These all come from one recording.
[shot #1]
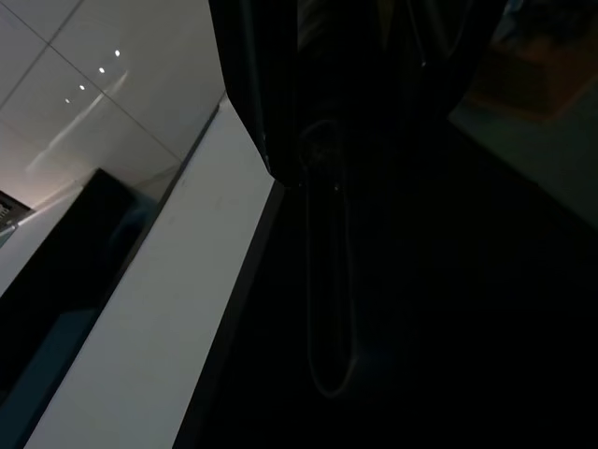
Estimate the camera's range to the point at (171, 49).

32.8 inches

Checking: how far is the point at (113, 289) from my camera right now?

26.5 inches

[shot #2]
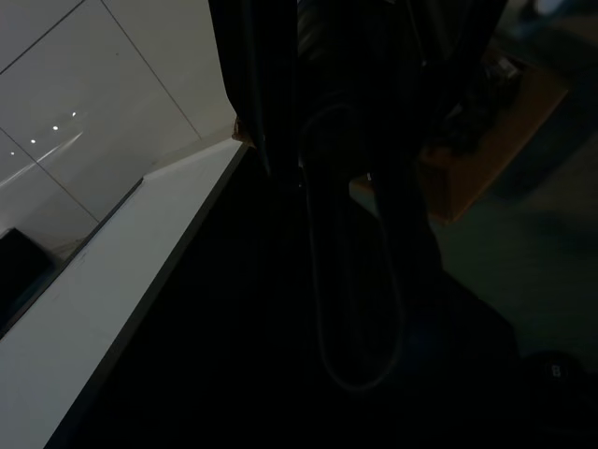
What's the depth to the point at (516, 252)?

33.2 inches

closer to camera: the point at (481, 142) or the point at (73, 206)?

the point at (481, 142)

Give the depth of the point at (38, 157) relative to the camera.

37.1 inches

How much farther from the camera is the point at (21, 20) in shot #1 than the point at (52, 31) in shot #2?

4.5 inches

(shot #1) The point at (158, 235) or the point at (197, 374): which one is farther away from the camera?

the point at (158, 235)

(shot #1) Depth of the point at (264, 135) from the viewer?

2.7 inches

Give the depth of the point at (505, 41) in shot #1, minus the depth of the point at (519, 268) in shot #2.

-4.8 inches

